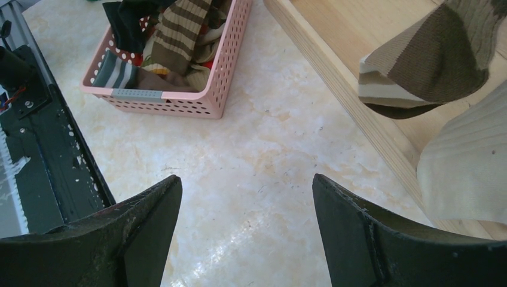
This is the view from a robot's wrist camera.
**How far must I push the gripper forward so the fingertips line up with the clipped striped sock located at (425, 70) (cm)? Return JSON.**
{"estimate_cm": 3.0}

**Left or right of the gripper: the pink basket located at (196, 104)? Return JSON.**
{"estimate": "left"}

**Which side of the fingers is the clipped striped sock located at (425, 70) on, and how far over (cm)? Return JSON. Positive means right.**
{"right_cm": 9.0}

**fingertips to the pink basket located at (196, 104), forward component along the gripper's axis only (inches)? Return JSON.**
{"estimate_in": 7.8}

